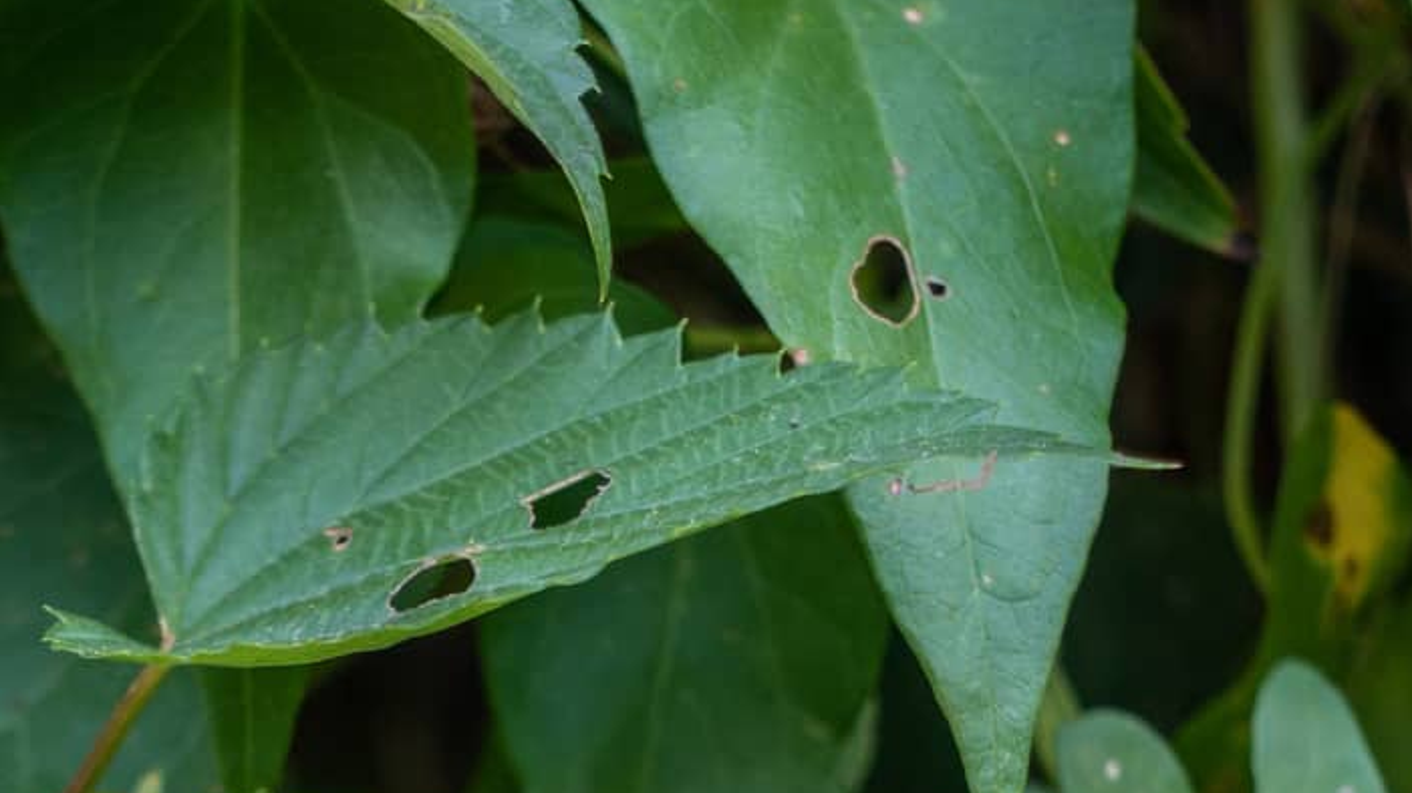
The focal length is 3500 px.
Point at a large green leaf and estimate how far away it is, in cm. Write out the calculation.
Position in the image: (476, 473)
Endpoints: (51, 637), (1038, 435)
Span in pixels = √((1038 - 51)² + (637 - 435)²) = 1007 px
Physical span ≈ 8.3 cm
Distance = focal length × physical span / span in pixels = 3500 × 8.3 / 1007 = 28.8 cm
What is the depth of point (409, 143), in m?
0.321
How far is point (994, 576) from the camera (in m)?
0.291
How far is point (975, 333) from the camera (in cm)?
30.4
